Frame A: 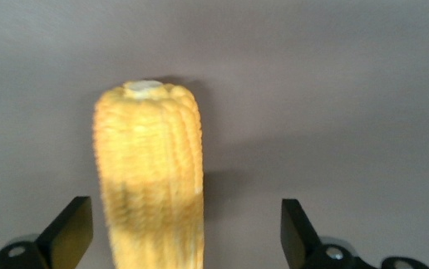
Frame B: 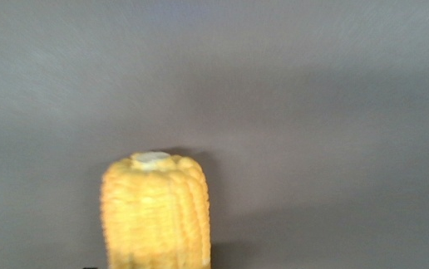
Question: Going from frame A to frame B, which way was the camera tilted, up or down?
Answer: Up

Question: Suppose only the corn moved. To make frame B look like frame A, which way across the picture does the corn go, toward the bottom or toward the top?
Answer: Toward the top

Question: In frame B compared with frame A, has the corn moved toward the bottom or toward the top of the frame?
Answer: Toward the bottom

